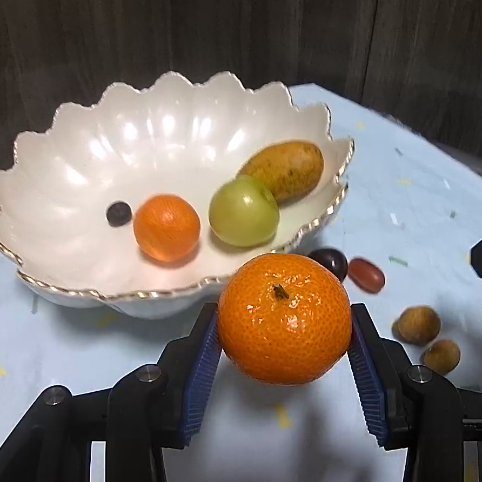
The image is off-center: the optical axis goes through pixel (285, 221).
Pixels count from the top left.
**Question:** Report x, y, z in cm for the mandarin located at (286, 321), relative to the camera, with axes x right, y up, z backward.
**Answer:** 0.1, -2.7, -9.2

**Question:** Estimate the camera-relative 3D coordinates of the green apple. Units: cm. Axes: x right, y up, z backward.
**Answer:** -2.5, 1.1, -20.5

